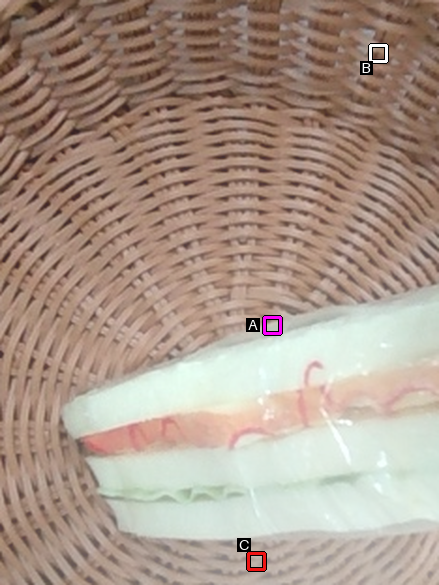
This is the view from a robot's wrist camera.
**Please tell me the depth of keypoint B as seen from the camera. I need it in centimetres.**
In this image, the depth of keypoint B is roughly 23.8 cm.

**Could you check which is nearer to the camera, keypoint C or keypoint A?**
Comparing keypoint C and keypoint A, the smaller distance from the camera belongs to keypoint A.

